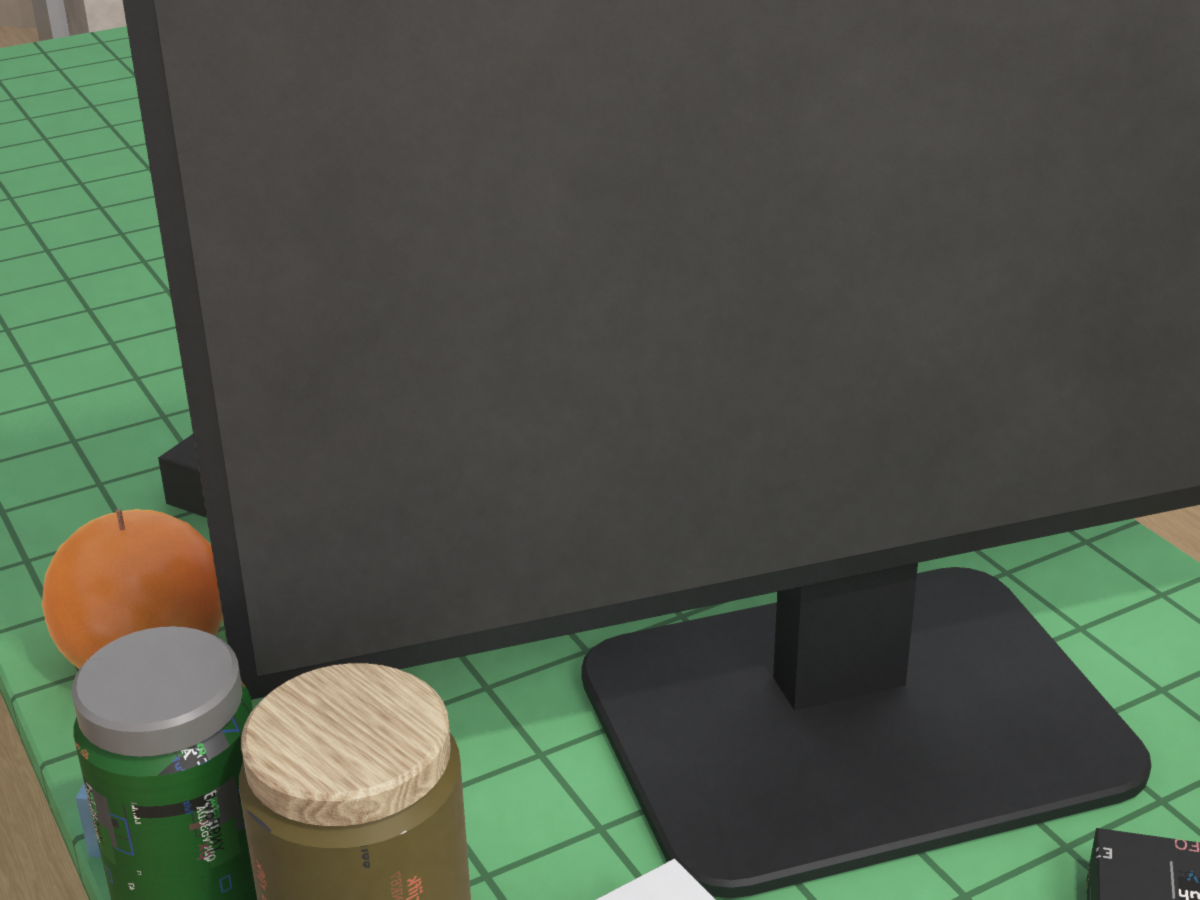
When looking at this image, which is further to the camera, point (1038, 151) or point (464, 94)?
point (1038, 151)

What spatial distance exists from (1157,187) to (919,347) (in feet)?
0.366

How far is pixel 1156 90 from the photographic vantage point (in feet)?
2.151

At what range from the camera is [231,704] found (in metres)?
0.615

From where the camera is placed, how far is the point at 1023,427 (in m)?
0.721

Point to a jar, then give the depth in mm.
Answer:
(166, 765), 603 mm

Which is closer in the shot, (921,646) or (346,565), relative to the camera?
(346,565)

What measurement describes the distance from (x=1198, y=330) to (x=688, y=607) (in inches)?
9.54

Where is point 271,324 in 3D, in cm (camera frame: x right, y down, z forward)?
(-11.3, -4.3, 59.4)

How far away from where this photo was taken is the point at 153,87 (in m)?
0.541

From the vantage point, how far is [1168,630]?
839mm

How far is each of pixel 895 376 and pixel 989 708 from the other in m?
0.180

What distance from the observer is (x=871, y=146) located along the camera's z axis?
0.630m

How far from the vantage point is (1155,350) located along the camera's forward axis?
2.367ft

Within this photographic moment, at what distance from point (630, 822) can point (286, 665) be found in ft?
0.547

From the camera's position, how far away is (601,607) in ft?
2.302

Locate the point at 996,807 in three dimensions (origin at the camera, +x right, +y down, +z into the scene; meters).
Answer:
(0.166, 0.149, 0.724)

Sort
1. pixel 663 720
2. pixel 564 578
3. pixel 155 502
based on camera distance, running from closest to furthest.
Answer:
pixel 564 578
pixel 663 720
pixel 155 502
